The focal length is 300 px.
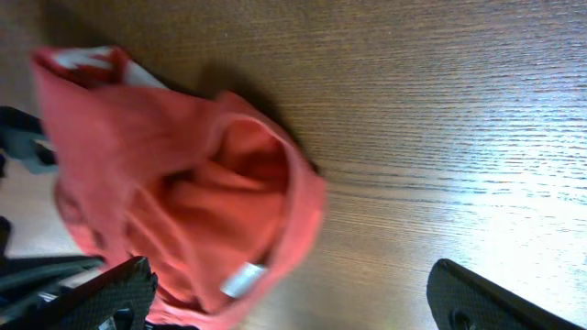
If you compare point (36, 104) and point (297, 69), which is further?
point (36, 104)

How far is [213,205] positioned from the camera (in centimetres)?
18.5

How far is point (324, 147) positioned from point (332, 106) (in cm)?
2.9

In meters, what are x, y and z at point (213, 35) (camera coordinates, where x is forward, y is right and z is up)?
(0.169, -0.044, 0.073)

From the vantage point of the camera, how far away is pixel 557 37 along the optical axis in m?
0.12

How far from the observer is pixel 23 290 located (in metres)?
0.20

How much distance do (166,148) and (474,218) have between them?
196 mm

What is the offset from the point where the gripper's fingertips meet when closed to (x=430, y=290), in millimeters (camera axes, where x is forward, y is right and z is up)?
(0, 45, -6)

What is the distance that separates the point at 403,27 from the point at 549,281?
19.7 cm

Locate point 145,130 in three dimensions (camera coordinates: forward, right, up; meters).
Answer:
(0.176, -0.086, 0.020)

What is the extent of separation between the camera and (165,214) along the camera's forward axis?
0.592 feet

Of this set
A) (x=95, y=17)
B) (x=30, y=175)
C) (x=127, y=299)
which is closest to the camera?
(x=127, y=299)

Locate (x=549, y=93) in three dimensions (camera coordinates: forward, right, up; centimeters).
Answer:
(13.4, 11.8, 3.2)

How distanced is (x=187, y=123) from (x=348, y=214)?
12.8 centimetres

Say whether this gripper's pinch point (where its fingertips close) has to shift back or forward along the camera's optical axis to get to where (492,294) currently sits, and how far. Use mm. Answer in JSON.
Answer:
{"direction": "back", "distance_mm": 27}

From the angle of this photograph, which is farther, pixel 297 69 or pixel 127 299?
pixel 297 69

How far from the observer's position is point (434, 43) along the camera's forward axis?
0.14 metres

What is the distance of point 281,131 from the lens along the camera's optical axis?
0.18 metres

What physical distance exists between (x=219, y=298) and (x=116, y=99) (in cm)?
14.8

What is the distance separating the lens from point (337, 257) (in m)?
0.25

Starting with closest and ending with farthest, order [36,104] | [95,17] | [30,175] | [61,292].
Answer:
1. [95,17]
2. [61,292]
3. [36,104]
4. [30,175]

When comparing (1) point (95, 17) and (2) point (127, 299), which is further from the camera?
(1) point (95, 17)

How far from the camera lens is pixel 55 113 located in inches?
7.23

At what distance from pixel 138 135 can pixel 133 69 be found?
0.05m

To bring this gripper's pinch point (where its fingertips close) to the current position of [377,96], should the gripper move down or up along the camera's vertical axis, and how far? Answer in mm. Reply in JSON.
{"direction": "up", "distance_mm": 71}

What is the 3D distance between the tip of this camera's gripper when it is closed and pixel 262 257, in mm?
113

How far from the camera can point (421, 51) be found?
0.461 ft
